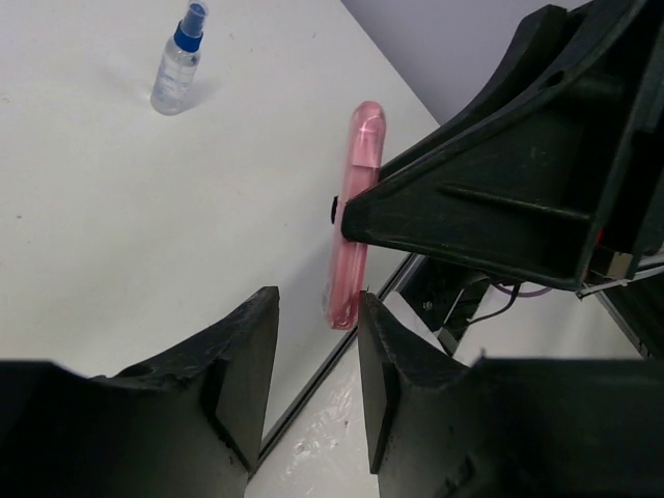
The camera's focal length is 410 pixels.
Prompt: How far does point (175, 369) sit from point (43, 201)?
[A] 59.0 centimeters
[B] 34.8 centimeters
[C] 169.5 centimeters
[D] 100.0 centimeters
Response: B

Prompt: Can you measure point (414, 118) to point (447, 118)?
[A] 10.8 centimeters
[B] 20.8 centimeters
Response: A

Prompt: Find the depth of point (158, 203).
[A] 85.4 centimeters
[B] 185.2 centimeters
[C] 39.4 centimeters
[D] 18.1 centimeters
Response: C

